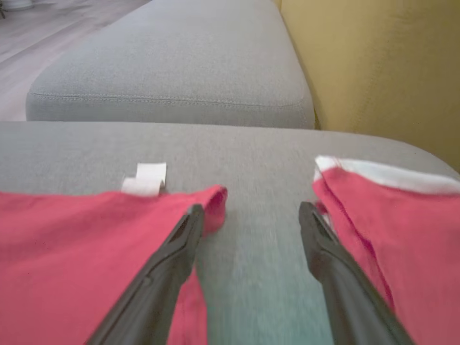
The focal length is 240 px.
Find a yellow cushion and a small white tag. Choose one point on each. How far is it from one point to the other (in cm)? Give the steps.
Yellow cushion: at (396, 62), depth ≈ 33.3 cm
Small white tag: at (147, 175), depth ≈ 20.6 cm
Offset across the image ≈ 34.7 cm
Depth offset = 33.3 − 20.6 = 12.7 cm
Distance = √(offset across the image² + depth offset²) = √(34.7² + 12.7²) = 37.0 cm
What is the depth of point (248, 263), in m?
0.156
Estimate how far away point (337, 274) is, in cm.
7.2
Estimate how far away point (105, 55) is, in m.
0.448
